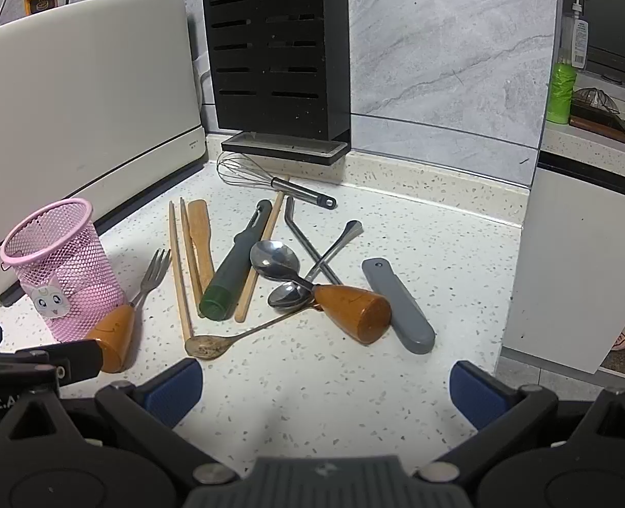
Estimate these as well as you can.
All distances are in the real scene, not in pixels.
If I drew a straight line from the spot at (146, 310) to the spot at (221, 43), how long would it be? No need to be exact.
Answer: approx 31 centimeters
How much distance separates the camera from the spot at (46, 67)? No need to be exact.
Answer: I'd say 29 centimeters.
what depth is the spot at (146, 310) at
No need to be exact.
Answer: I'd say 31 centimeters.
Compute the norm of the vector from the spot at (411, 31) to the spot at (346, 149). No need to be exact.
Answer: Estimated: 16 centimeters.
20 centimeters: is the spot at (369, 112) farther than that from the camera?
Answer: Yep.
